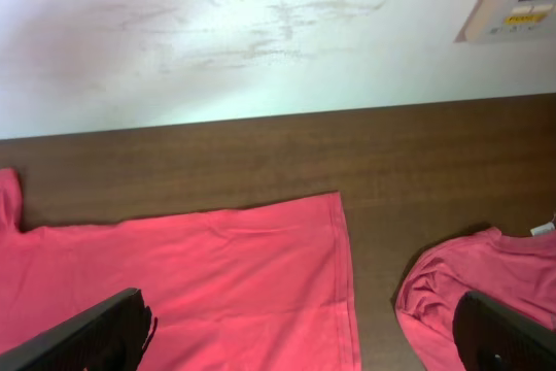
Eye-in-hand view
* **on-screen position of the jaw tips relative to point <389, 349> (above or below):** above
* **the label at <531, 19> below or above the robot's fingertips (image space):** above
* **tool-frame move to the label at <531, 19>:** 22.9 cm right / 8.4 cm up / 29.9 cm forward
